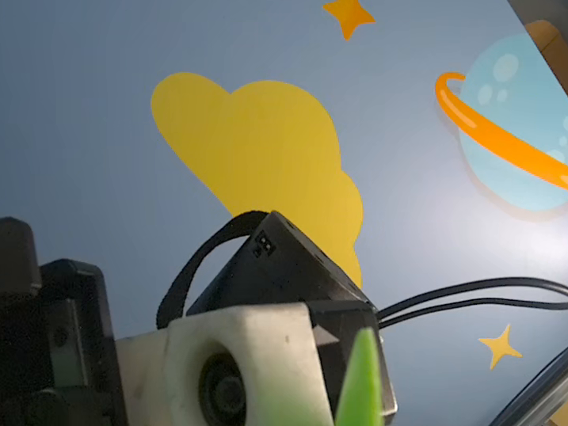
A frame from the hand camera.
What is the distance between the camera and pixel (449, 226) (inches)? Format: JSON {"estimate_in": 29.8}
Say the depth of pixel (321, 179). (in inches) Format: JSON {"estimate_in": 28.4}
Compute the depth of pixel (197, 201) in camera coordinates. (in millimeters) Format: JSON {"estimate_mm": 704}
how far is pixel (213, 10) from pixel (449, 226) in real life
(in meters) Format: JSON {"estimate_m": 0.410}
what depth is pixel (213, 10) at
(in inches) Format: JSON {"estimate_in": 26.6}
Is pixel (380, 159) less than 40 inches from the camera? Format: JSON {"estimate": true}
